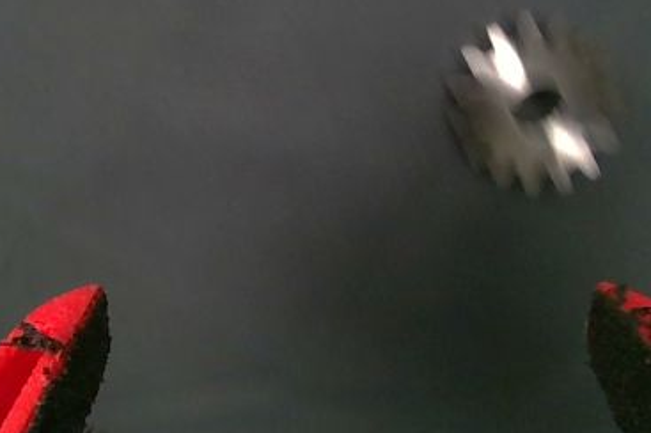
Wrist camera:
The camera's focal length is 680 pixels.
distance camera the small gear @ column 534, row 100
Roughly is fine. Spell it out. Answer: twenty-three centimetres
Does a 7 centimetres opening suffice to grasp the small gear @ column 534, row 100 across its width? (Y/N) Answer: Y
